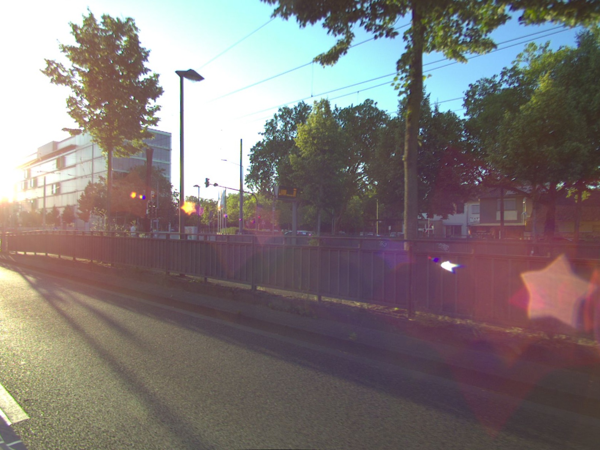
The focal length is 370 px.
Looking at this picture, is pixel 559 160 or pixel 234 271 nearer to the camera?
pixel 234 271

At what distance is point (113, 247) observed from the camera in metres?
10.0

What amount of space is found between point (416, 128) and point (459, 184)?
2425 centimetres

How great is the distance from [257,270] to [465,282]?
3332 mm

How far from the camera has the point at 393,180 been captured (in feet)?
92.6

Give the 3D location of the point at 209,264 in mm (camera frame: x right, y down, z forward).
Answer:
(-1787, 768, 7314)

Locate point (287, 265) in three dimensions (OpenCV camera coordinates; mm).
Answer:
(-200, 636, 6050)

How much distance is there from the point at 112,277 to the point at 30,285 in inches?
80.1

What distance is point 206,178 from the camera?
34123 mm

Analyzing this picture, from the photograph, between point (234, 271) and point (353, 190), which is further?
point (353, 190)

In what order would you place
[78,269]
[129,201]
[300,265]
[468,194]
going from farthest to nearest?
[129,201], [468,194], [78,269], [300,265]

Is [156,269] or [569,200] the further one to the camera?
[569,200]

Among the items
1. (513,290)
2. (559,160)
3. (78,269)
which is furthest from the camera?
(559,160)

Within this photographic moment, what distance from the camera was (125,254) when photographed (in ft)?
31.4

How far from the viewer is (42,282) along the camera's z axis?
987 centimetres

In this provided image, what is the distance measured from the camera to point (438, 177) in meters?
28.2

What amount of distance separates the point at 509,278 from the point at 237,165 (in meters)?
45.0

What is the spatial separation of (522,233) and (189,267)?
55.9 metres

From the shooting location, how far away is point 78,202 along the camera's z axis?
7161cm

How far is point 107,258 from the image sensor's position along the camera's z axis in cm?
1018

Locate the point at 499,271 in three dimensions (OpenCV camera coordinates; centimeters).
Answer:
(211, 48, 410)

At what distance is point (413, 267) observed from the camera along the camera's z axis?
4731 mm

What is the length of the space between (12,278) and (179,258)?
645 centimetres
